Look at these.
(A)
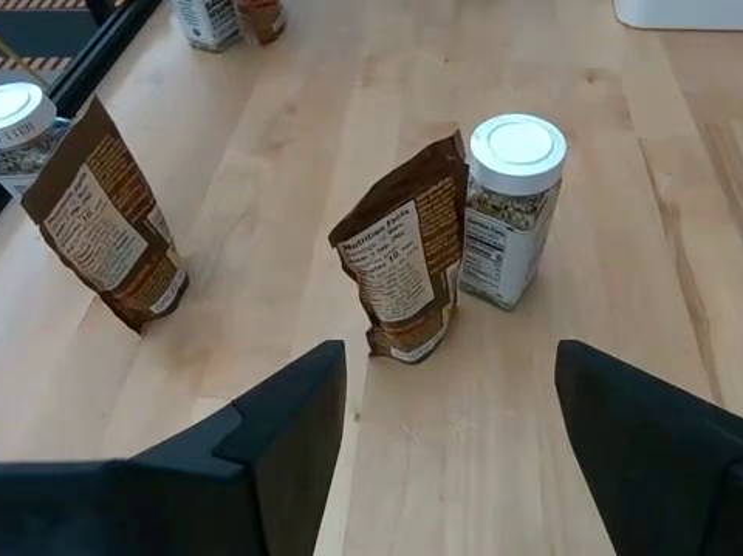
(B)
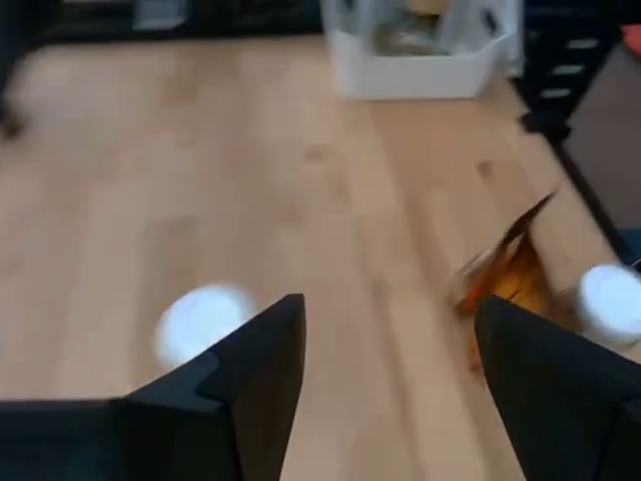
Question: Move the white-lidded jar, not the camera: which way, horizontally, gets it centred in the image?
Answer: left

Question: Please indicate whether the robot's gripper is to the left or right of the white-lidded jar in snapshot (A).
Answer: left

